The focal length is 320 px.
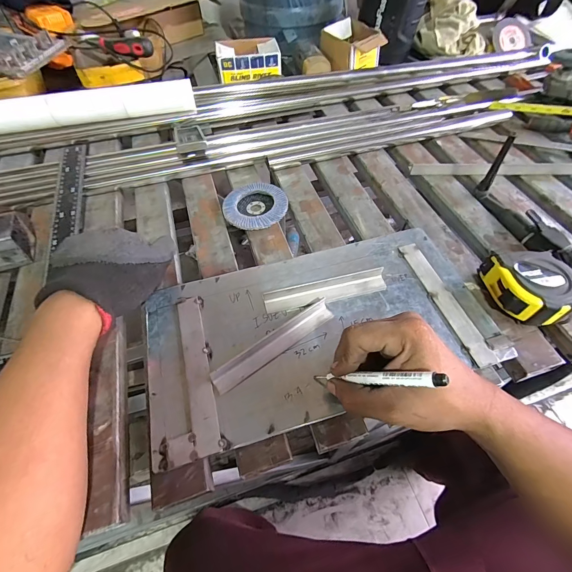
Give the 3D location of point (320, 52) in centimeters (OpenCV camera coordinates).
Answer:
(7.5, -50.5, 68.3)

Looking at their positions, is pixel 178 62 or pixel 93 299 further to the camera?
pixel 178 62

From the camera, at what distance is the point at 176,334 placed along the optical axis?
35.6 centimetres

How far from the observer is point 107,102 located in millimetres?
547

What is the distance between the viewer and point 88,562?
2.949ft

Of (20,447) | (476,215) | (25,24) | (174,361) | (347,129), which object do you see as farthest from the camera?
(25,24)

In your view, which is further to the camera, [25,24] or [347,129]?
[25,24]

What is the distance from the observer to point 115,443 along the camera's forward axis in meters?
0.297

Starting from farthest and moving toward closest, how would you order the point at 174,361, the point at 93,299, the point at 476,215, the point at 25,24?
1. the point at 25,24
2. the point at 476,215
3. the point at 174,361
4. the point at 93,299

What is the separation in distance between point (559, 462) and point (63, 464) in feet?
1.284

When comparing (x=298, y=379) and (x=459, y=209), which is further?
(x=459, y=209)

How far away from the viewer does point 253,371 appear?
0.329m

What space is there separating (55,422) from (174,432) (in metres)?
0.095

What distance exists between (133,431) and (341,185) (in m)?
0.441

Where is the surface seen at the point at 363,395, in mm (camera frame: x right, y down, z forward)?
(66, 94, 270)

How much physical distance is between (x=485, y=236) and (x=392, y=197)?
0.142 meters

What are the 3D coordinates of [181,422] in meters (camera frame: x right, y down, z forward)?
(-0.100, 0.131, 0.301)

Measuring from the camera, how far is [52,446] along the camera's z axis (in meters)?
0.243

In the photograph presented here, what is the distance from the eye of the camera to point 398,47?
2.369ft

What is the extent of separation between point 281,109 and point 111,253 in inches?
19.28

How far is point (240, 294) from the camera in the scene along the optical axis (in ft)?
1.269

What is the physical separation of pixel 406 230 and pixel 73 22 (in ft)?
2.739

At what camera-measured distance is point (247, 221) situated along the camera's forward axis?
1.470ft
